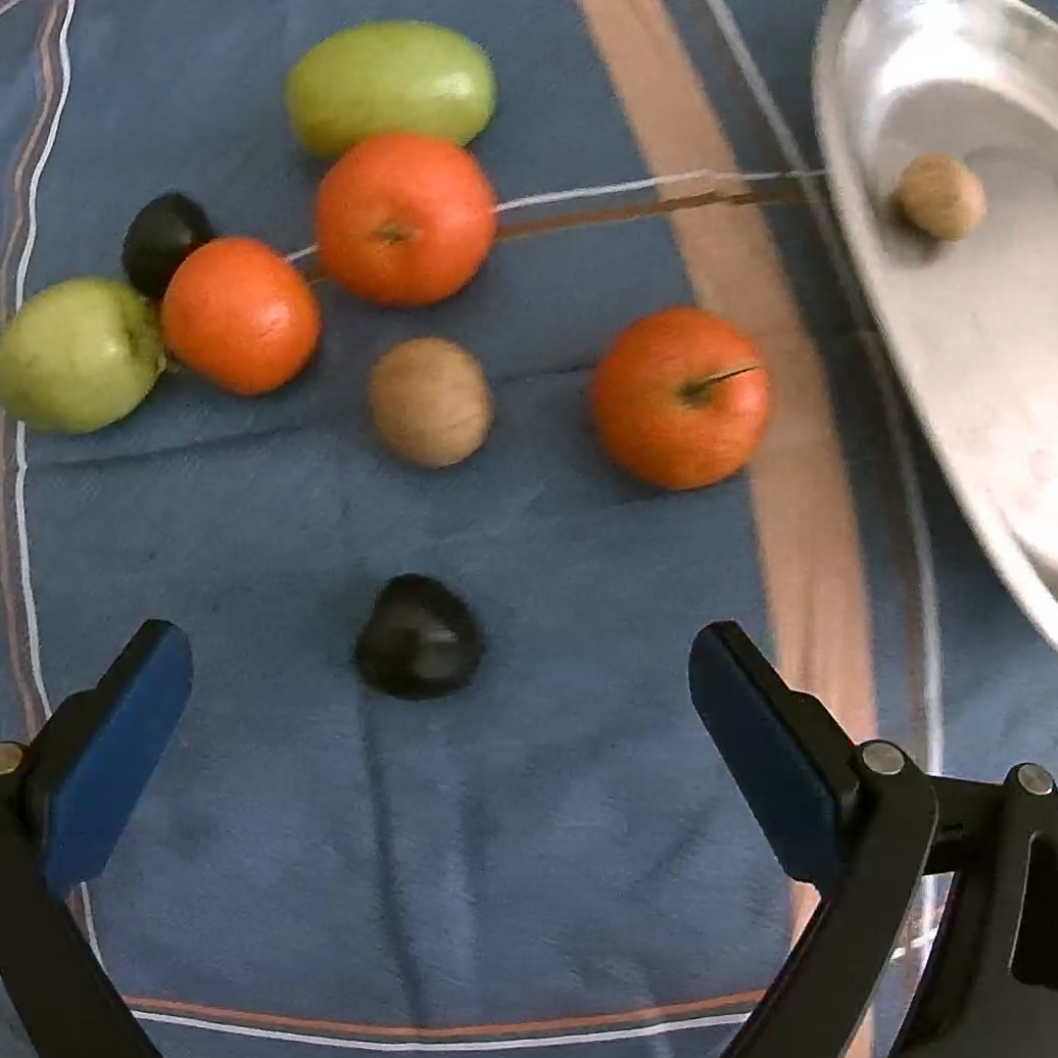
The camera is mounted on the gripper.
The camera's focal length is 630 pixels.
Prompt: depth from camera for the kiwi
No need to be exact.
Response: 12 centimetres

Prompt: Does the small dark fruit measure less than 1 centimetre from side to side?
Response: No

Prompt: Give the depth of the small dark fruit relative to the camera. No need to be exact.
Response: 12 centimetres

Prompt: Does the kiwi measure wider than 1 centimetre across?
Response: Yes

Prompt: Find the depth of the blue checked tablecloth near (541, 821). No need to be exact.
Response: 12 centimetres

